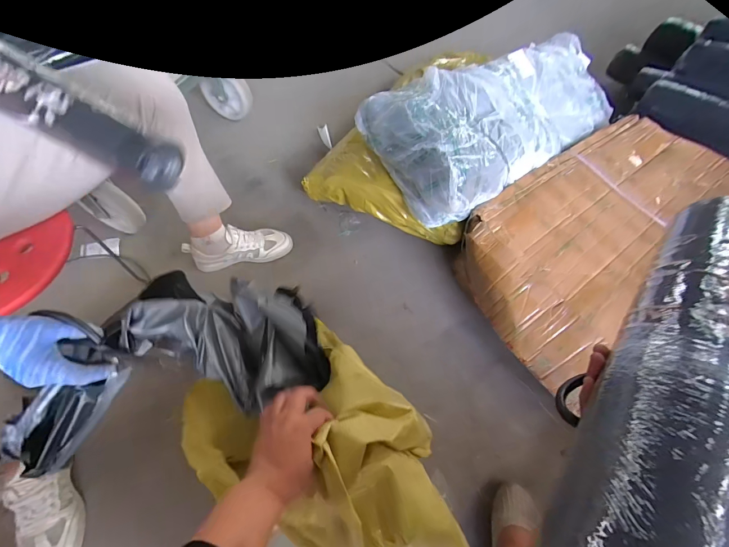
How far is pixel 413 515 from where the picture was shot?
0.465 meters

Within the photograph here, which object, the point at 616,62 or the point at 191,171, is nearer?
the point at 191,171

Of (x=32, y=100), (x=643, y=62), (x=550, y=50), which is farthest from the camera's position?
(x=643, y=62)

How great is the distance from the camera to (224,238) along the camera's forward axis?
0.884m

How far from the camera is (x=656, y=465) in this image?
21.8 centimetres

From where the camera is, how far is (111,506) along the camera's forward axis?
2.405ft

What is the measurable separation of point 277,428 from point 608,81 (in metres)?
1.854

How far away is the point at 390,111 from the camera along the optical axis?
0.776 meters

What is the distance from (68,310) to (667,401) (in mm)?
1068

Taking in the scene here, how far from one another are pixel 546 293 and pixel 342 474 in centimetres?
56.4

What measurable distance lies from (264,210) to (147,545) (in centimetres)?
86.7

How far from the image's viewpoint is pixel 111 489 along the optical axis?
29.21 inches

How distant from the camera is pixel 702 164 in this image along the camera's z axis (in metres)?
0.956

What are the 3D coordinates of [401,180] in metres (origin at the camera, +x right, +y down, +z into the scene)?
(0.091, -0.226, 0.841)

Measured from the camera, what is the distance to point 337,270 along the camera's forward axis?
1010 millimetres

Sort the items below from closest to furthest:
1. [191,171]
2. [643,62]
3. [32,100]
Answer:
[32,100] < [191,171] < [643,62]

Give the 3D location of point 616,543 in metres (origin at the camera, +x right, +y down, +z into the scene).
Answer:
(0.140, 0.151, 0.192)

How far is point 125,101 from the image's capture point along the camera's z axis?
597 mm

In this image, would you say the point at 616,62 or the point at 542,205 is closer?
the point at 542,205

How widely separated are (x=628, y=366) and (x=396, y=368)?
0.620 meters

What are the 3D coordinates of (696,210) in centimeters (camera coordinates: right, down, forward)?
(45.2, -8.6, 47.0)

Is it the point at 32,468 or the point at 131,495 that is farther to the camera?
the point at 131,495

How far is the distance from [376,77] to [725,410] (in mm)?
1523
